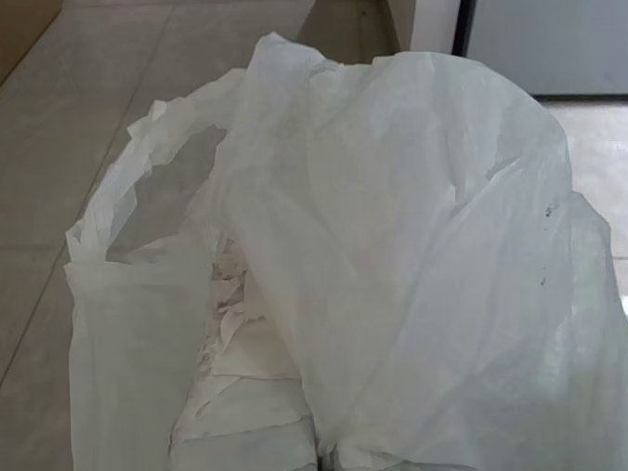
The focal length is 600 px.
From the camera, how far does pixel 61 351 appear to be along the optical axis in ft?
3.039

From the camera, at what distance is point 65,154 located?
1.338 m

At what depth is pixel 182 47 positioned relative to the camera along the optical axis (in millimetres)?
1758

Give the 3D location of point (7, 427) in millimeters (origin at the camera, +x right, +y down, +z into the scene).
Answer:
(-445, 280, 820)

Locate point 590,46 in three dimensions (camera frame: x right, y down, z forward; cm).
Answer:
(60.3, -41.6, 141.5)

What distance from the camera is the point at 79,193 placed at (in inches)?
48.27

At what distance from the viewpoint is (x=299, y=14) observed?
1.919m

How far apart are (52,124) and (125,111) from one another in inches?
7.29

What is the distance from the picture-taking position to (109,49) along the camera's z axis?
5.757 feet

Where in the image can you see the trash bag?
(406,237)

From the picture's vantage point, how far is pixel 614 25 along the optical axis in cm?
138.7

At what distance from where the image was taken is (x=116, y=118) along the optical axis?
145.4 cm
